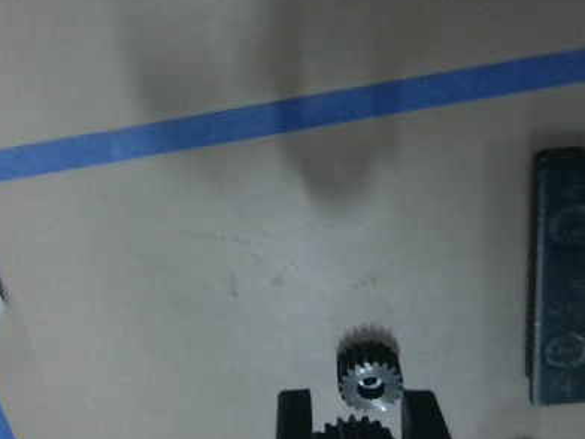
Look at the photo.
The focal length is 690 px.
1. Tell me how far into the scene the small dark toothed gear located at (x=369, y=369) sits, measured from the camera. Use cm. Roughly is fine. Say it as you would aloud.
Twenty-one centimetres
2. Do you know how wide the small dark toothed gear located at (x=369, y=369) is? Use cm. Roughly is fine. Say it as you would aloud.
Two centimetres
